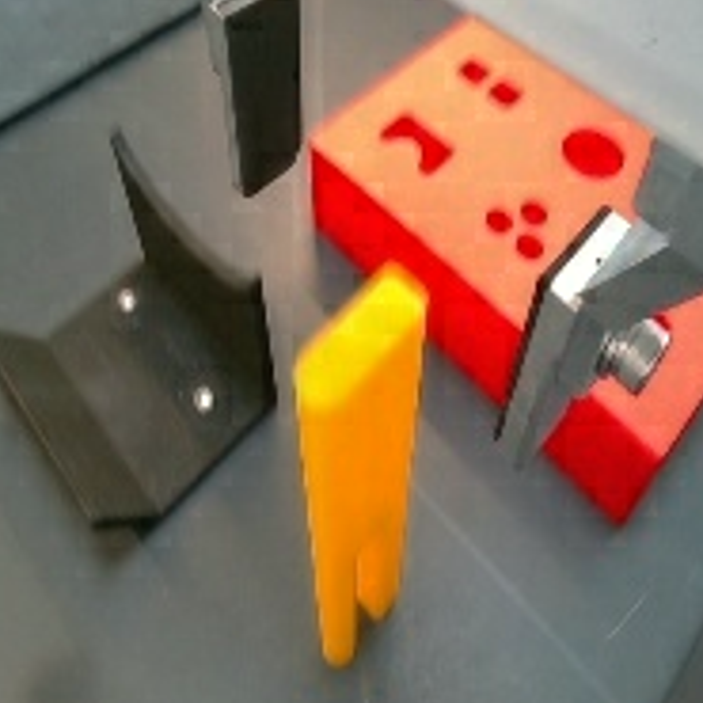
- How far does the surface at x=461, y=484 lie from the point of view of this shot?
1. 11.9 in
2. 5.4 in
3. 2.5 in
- 1
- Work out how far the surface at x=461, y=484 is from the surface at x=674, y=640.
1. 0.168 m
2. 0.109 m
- 2
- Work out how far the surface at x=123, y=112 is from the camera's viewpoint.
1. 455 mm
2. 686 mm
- 1
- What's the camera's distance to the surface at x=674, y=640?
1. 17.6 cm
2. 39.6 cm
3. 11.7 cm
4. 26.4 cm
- 4
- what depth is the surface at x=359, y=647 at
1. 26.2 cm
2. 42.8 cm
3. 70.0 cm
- 1
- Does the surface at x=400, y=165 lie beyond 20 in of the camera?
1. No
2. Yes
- 1
